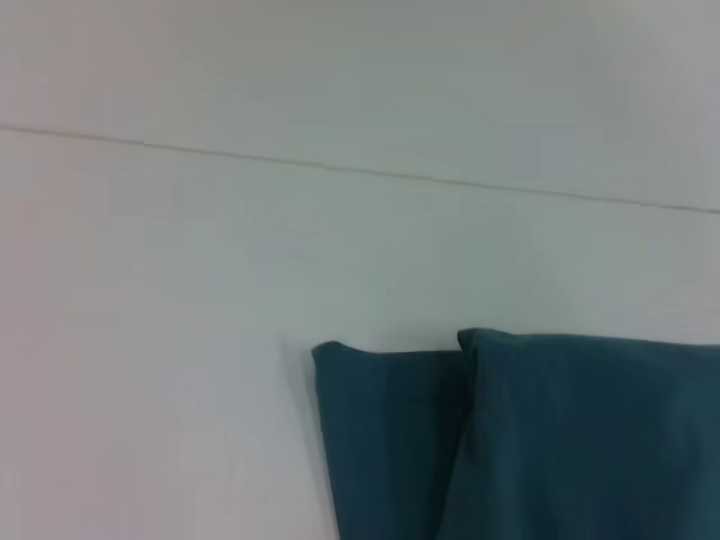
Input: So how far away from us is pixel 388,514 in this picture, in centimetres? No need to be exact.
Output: The depth is 25 centimetres.
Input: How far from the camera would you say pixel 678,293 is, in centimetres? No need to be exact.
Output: Approximately 39 centimetres.
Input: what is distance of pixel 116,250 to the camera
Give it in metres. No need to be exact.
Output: Approximately 0.30 metres.
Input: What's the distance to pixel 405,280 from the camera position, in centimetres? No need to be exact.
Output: About 34 centimetres.
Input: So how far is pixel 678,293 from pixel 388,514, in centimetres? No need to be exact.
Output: I'd say 23 centimetres.
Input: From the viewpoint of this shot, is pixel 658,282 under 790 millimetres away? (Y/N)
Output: Y
